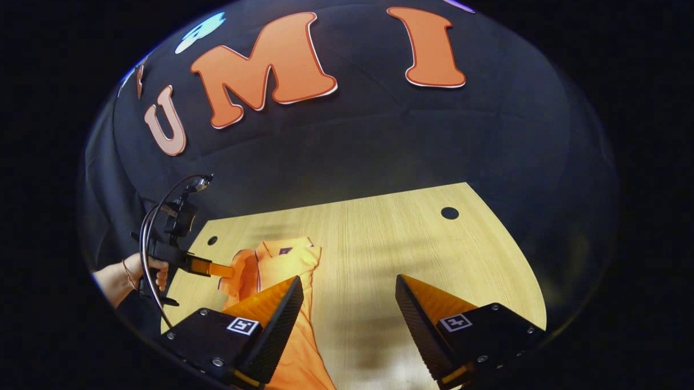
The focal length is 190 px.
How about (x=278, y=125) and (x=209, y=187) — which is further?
(x=209, y=187)

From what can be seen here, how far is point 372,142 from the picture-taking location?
461 millimetres

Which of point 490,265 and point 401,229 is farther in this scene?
point 401,229

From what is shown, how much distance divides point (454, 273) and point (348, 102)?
0.491 meters

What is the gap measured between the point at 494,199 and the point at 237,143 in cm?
93.0

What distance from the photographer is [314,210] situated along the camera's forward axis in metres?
0.608

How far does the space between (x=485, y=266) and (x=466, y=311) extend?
0.345m

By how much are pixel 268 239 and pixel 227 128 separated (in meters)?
0.402

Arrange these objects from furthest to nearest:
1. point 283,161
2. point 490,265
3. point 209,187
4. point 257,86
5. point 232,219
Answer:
point 232,219
point 209,187
point 283,161
point 257,86
point 490,265

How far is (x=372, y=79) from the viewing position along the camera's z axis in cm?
33.5

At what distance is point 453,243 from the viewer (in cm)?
37.2

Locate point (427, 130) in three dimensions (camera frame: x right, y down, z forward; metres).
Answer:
(0.213, -0.195, 0.424)

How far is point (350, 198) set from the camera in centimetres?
60.9

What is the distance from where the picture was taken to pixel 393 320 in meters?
0.251

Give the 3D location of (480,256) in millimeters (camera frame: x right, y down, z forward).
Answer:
(307, 154, 314)

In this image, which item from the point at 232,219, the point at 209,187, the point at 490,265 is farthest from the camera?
the point at 232,219

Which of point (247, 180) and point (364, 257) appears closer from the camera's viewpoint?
point (364, 257)

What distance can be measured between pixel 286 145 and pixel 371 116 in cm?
24.0

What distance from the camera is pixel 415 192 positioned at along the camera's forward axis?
57.2 centimetres

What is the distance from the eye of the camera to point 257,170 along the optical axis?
0.520 m

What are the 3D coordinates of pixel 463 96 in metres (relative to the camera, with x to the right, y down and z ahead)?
(0.299, -0.293, 0.333)

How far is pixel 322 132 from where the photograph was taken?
44.0 cm

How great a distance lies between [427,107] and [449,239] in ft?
1.219
